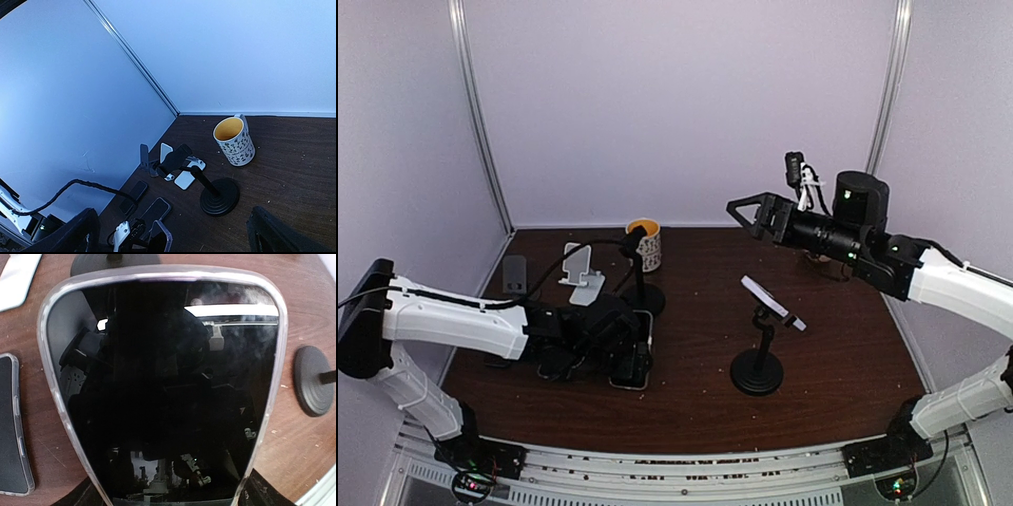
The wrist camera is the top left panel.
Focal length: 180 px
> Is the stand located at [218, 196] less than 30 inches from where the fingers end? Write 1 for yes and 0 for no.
1
